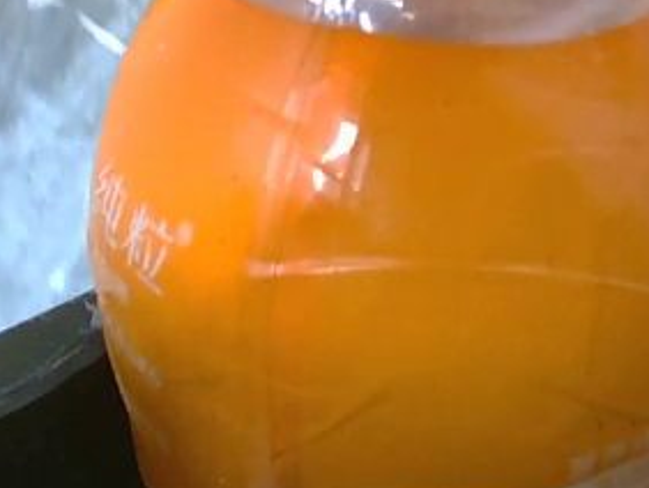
(1) How far do you reckon the spot at pixel (525, 484) is from the spot at pixel (238, 397), in cm? Round it. Don't use digits.
Solution: Two centimetres.
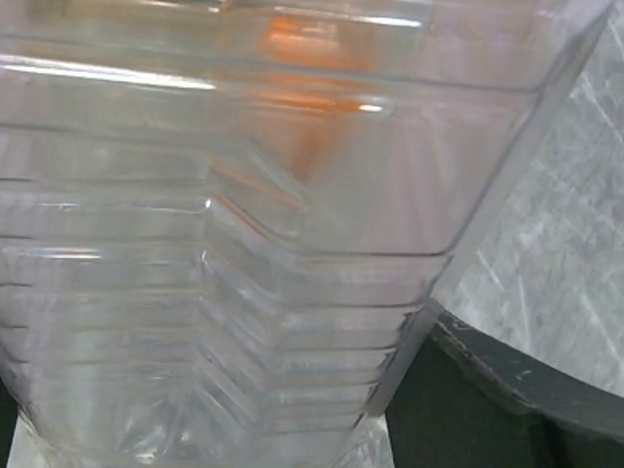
(2) How far do you reckon the spot at pixel (605, 96) is from the spot at pixel (610, 411), in cm? Round it. Don't use digits.
Solution: Forty-four centimetres.
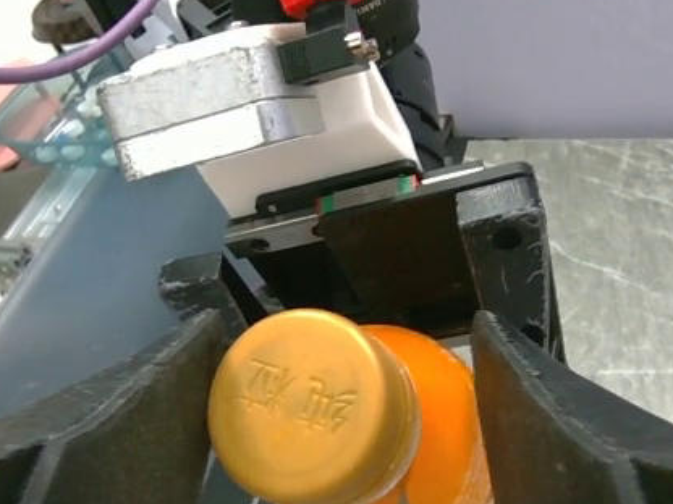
(3) How far do you reckon the spot at pixel (377, 333) is from the spot at pixel (476, 102), in cm? Round it. Don't use digits.
Solution: Sixty-four centimetres.
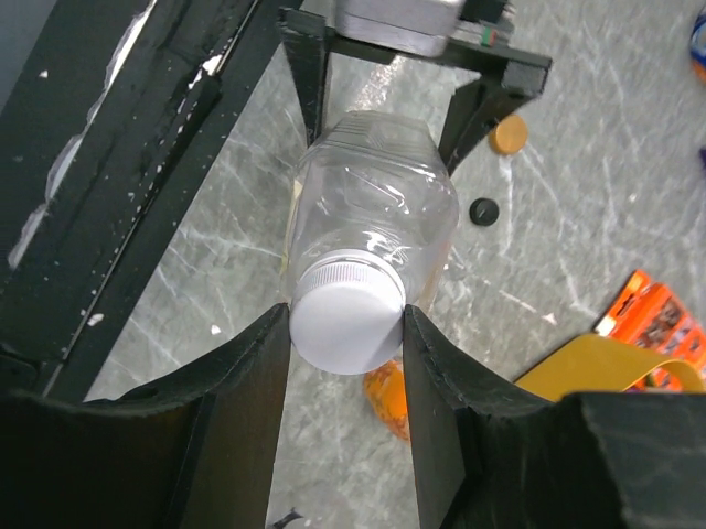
(4) How far do you reckon the spot at pixel (614, 118) is from the spot at pixel (128, 123), in cm? Round it. Don't use digits.
Solution: Fifty-one centimetres.
